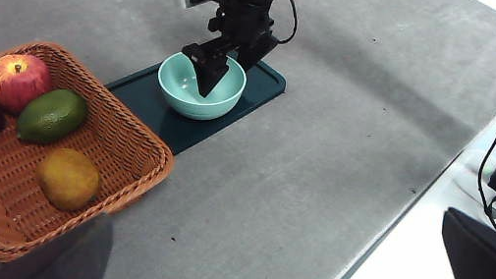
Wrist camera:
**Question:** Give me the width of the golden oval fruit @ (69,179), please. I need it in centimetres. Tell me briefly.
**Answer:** Measured across, the golden oval fruit @ (69,179) comes to 6.8 cm.

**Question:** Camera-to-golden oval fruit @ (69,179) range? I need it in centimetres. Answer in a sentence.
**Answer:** In camera coordinates, the golden oval fruit @ (69,179) has a depth of 47.3 cm.

